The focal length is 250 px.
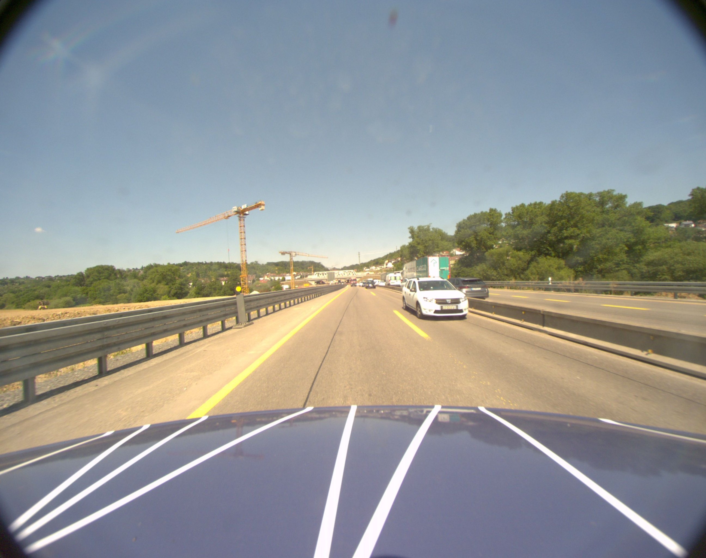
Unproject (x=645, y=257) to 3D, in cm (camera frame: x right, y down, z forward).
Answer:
(6845, -578, 5821)

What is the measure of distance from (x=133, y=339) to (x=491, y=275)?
8522 centimetres

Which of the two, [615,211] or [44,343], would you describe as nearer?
[44,343]

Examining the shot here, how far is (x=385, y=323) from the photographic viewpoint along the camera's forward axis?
351 inches

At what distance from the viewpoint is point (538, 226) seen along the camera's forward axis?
2808 inches

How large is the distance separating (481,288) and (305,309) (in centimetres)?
968

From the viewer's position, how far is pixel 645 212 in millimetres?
66330

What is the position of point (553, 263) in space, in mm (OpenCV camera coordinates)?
(52218, -4892, 65160)

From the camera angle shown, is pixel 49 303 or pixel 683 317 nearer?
pixel 683 317

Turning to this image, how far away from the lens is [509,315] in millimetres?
7551

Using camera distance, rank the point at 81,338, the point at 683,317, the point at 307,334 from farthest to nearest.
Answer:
the point at 683,317
the point at 307,334
the point at 81,338

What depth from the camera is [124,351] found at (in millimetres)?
4859

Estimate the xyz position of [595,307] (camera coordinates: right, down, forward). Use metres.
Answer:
(10.62, 1.15, 10.93)

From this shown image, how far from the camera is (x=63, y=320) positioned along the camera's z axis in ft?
33.9

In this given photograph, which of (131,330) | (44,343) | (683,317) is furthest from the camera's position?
(683,317)

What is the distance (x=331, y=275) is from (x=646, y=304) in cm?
3488

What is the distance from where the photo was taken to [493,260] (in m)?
74.8

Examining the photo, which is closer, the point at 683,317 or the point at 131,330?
the point at 131,330

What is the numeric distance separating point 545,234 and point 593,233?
1297 cm

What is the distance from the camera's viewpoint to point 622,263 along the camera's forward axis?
229 feet

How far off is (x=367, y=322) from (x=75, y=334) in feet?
23.4

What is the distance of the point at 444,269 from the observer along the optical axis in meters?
28.7

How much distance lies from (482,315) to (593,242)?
82.0m
